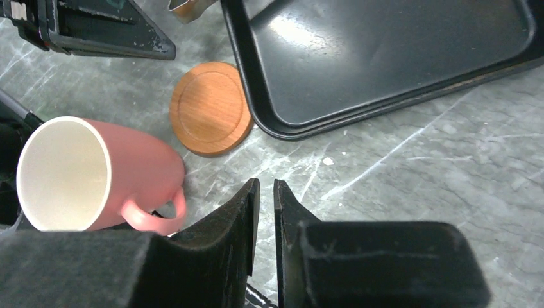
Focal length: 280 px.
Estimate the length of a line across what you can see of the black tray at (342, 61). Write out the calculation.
True size ≈ 20.8 cm
Opposite edges: (240, 69), (525, 69)
Size in the image = 525 - 240 = 285 px
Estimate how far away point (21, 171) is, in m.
0.20
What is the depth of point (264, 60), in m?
0.26
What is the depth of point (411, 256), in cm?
3.1
